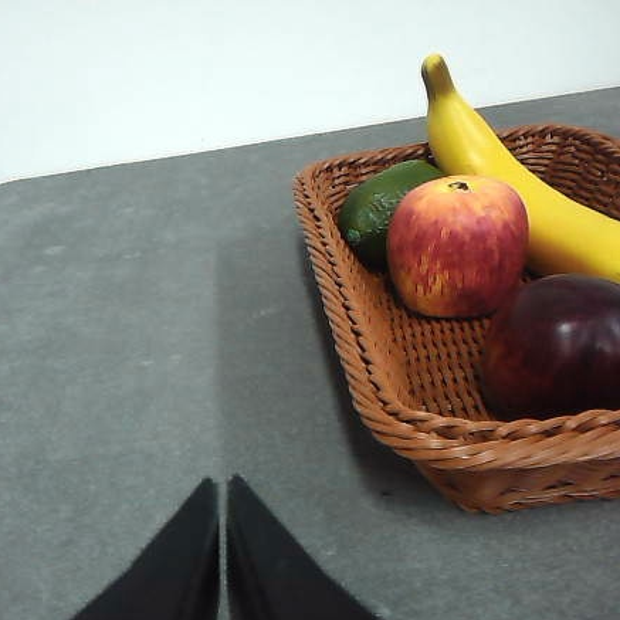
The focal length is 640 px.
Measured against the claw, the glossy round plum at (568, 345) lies right.
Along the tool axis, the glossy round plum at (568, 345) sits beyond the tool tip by 11.7 cm.
